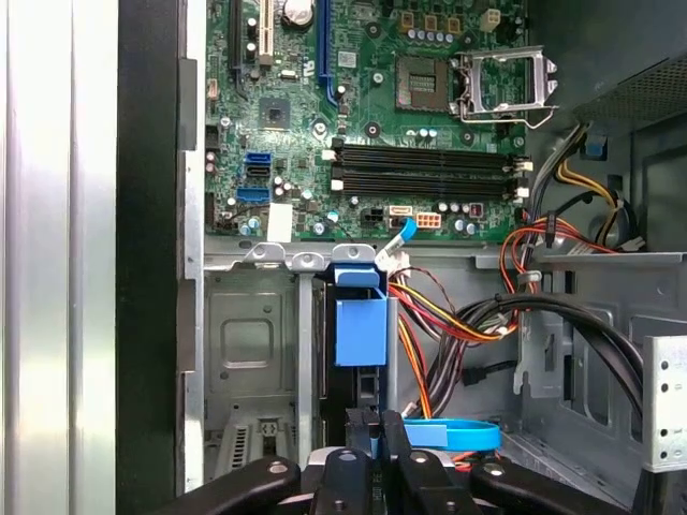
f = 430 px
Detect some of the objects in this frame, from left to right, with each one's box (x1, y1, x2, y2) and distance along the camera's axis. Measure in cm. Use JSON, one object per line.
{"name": "green motherboard", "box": [205, 0, 528, 242], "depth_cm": 31.4}
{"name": "black RAM slot", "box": [332, 141, 515, 174], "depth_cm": 31.2}
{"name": "black RAM slot", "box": [341, 171, 512, 201], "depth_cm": 30.9}
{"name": "blue flat cable", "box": [375, 218, 418, 270], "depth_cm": 27.2}
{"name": "blue flat cable", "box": [404, 418, 500, 452], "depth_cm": 15.6}
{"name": "black cable bundle", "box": [428, 293, 669, 515], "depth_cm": 23.2}
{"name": "metal CPU socket bracket", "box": [450, 46, 558, 130], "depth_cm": 32.7}

